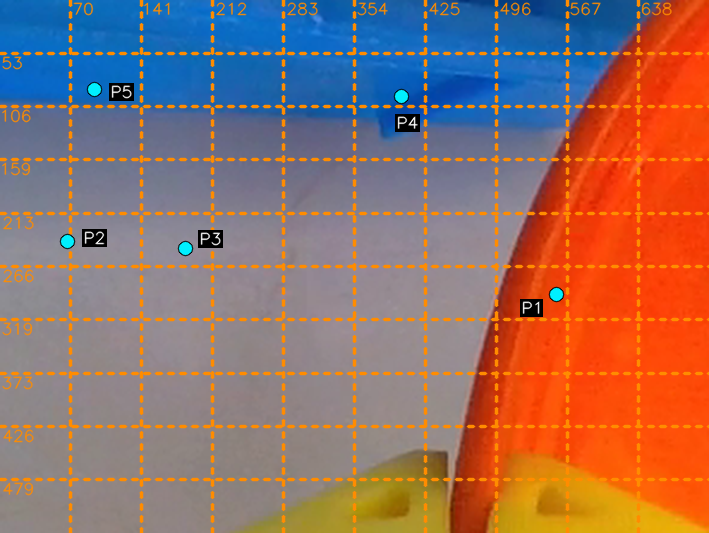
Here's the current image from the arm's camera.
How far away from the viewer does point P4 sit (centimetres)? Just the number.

26.6

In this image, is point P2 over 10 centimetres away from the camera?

Yes

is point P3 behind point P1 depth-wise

Yes

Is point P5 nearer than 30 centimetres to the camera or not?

Yes

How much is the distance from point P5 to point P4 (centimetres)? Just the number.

8.5

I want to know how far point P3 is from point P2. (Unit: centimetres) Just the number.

3.1

